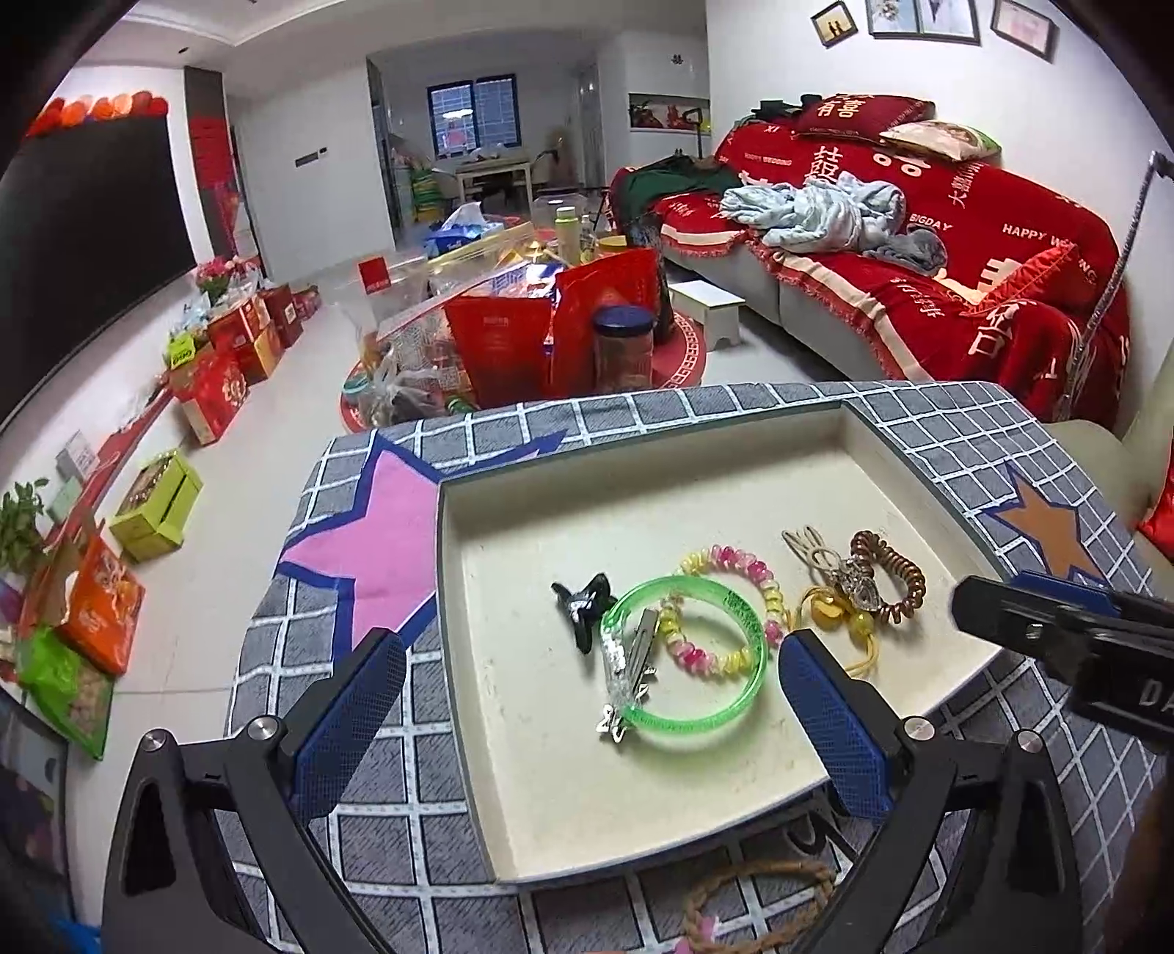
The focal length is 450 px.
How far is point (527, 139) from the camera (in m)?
4.323
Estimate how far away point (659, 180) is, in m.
2.124
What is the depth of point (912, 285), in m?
0.907
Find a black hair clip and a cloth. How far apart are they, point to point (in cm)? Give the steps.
Black hair clip: at (585, 607), depth: about 20.6 cm
Cloth: at (845, 213), depth: about 104.5 cm
Difference in the image plane: about 124.5 cm
Depth difference = 104.5 - 20.6 = 83.9 cm
Straight-line distance = sqrt(difference in the image plane^2 + depth difference^2) = sqrt(124.5^2 + 83.9^2) = 150.1 cm
